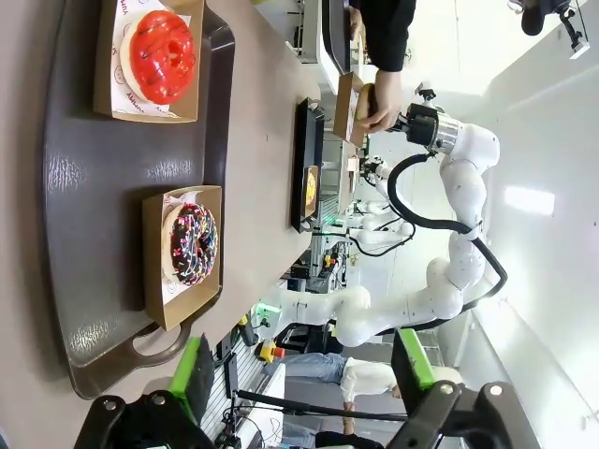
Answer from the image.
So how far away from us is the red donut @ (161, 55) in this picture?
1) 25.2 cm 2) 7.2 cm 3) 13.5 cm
1)
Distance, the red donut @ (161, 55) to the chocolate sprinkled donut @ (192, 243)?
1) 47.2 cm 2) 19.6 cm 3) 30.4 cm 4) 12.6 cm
2)
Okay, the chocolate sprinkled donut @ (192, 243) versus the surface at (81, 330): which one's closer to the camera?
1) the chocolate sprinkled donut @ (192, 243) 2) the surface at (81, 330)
2)
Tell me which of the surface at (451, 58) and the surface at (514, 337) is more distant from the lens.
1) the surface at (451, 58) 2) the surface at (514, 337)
1)
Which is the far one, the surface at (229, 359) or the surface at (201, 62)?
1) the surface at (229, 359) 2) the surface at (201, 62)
1)
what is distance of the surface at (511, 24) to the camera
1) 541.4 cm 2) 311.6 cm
2)
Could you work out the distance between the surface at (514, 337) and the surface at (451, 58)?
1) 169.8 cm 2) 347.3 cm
2)
